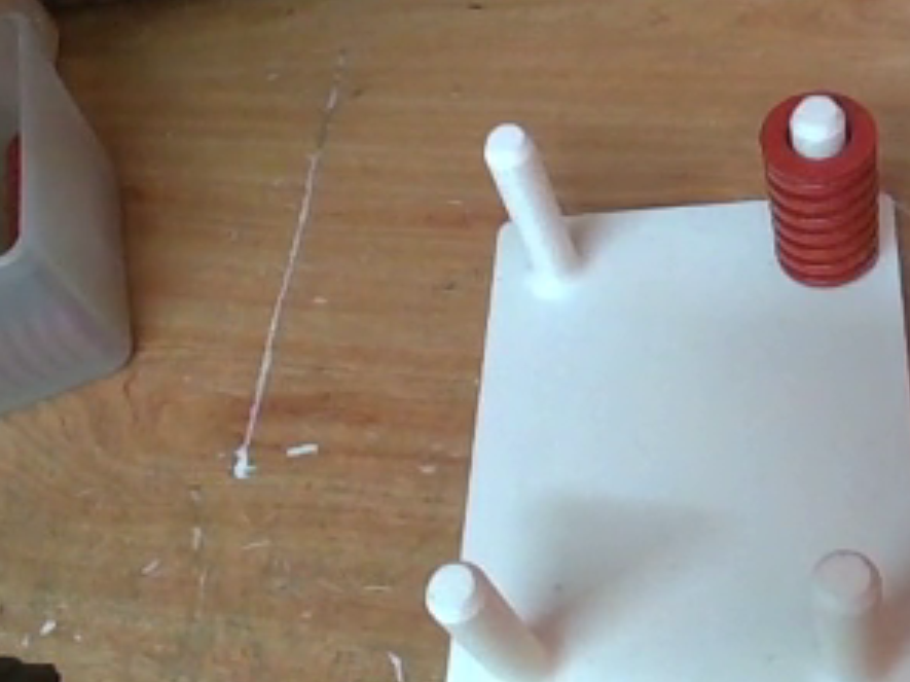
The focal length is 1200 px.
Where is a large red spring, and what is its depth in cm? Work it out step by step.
Pixel: (822, 168)
Edges: (770, 194), (878, 186)
Apparent size = sqrt((878 - 770)^2 + (194 - 186)^2) = 108 px
True size ≈ 2.7 cm
Distance from the camera = focal length * true size / apparent size = 1200 * 2.7 / 108 = 30.0 cm
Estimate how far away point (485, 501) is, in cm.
32.4
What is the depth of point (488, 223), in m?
0.395
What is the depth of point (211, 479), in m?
0.362
